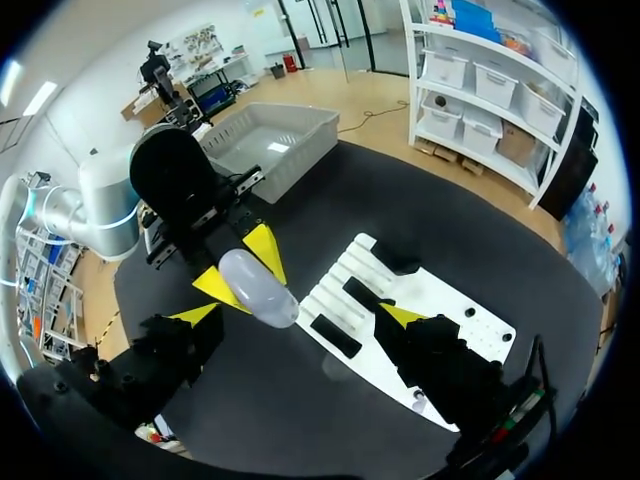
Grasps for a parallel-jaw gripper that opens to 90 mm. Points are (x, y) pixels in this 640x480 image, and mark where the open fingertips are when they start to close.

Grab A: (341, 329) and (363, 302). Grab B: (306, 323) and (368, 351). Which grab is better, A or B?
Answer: B

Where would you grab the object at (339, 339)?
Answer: [[325, 350], [348, 323]]

